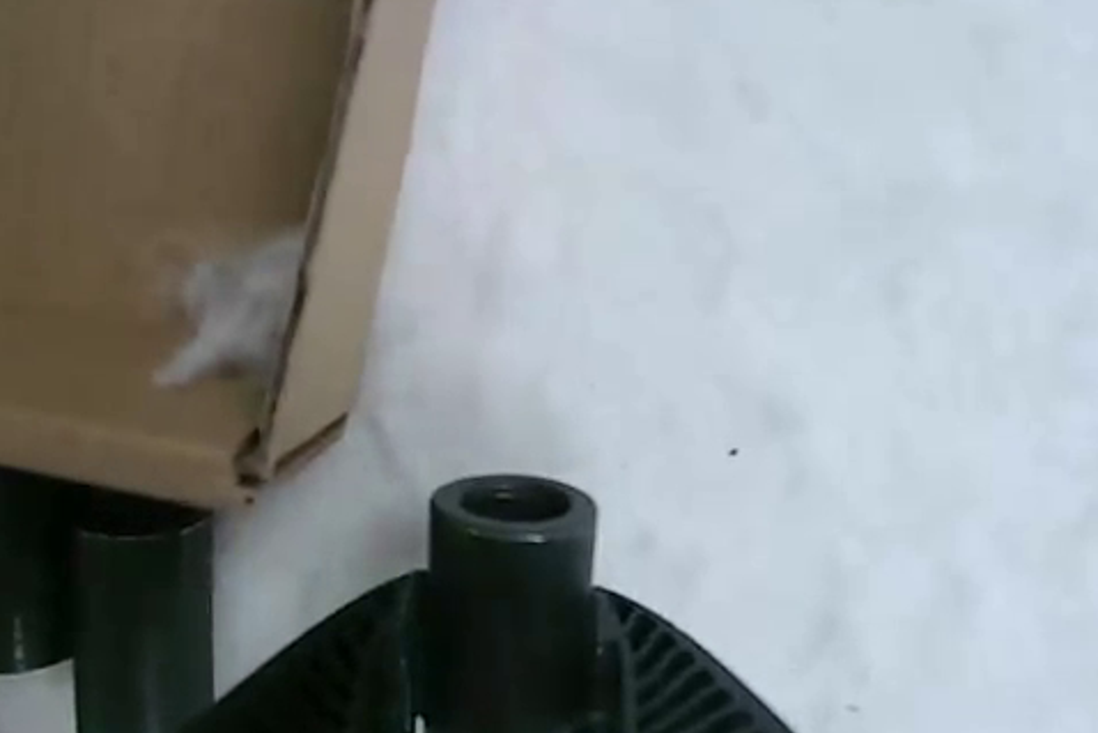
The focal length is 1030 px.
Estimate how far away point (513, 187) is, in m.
0.121
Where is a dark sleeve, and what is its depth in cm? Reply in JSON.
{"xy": [511, 589], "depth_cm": 11.0}
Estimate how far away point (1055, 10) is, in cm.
11.2
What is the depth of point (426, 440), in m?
0.129
